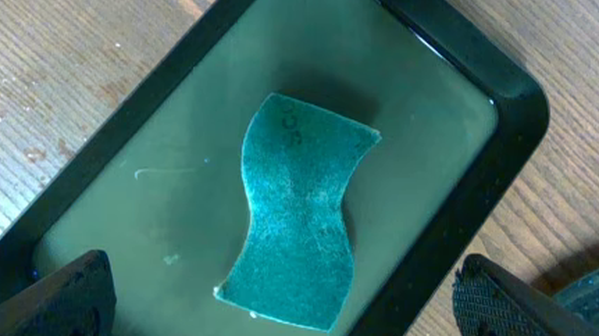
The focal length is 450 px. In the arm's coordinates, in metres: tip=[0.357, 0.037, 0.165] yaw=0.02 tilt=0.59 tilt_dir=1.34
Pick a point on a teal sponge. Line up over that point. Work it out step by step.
Teal sponge: pixel (296, 213)
Going straight down, the gripper lands at: (234, 208)
Error right in the picture ≈ 0.031 m
Error up in the picture ≈ -0.001 m
Picture right, in the arm's axes = (cos(yaw), sin(yaw)) = (cos(0.02), sin(0.02)) = (1.000, 0.020)
Picture up, in the arm's axes = (-sin(yaw), cos(yaw)) = (-0.020, 1.000)
Move = error right × picture right + error up × picture up = 0.031 × (1.000, 0.020) + (-0.001) × (-0.020, 1.000) = (0.031, 0.000) m
Goal = tip + move = (0.357, 0.037) + (0.031, 0.000) = (0.388, 0.037) m
Length of the move = √(0.031² + 0.000²) = 0.031 m
Lined up before moving (within 0.02 m)? 0.031 ≥ 0.02, so no
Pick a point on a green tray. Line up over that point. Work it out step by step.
Green tray: pixel (491, 88)
Going straight down, the gripper lands at: (234, 208)
Error right in the picture ≈ 0.161 m
Error up in the picture ≈ 0.075 m
Picture right, in the arm's axes = (cos(yaw), sin(yaw)) = (cos(0.02), sin(0.02)) = (1.000, 0.020)
Picture up, in the arm's axes = (-sin(yaw), cos(yaw)) = (-0.020, 1.000)
Move = error right × picture right + error up × picture up = 0.161 × (1.000, 0.020) + 0.075 × (-0.020, 1.000) = (0.160, 0.078) m
Goal = tip + move = (0.357, 0.037) + (0.160, 0.078) = (0.517, 0.115) m
Length of the move = √(0.160² + 0.078²) = 0.178 m
Lined up before moving (within 0.02 m)? 0.178 ≥ 0.02, so no
